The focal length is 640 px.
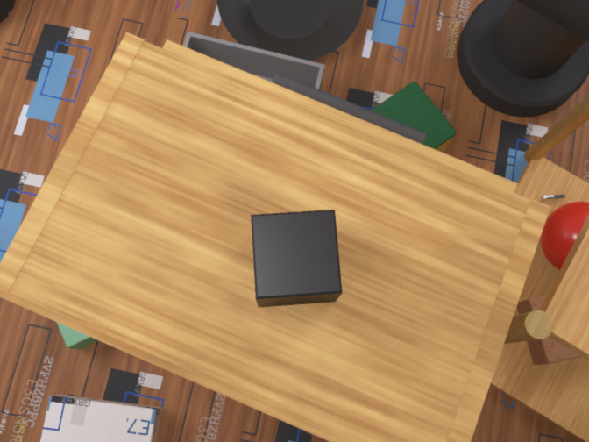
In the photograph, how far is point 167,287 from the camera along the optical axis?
0.331 m

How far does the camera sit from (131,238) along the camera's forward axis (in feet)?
1.104

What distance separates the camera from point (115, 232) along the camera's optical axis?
0.337m

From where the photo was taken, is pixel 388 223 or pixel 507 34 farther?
pixel 507 34

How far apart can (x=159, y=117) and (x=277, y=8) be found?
39.3 centimetres

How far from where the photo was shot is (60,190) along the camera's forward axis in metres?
0.341

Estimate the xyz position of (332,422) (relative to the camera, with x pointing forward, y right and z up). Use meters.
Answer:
(0.318, 0.019, -0.099)

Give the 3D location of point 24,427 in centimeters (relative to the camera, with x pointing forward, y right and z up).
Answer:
(59.9, -24.8, -19.0)

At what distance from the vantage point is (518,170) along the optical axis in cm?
66.8

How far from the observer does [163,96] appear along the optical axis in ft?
1.165

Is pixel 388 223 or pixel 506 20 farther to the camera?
pixel 506 20

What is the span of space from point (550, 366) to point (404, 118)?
0.908ft

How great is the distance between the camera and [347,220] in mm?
341

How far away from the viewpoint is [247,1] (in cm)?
69.9

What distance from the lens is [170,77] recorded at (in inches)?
14.08

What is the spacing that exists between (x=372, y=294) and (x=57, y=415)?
37.3 centimetres

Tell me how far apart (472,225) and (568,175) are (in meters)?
0.368

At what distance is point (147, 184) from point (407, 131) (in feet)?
0.595

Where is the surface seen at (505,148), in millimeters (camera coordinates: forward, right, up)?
(673, 222, 76)

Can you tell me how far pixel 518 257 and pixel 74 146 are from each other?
243 millimetres
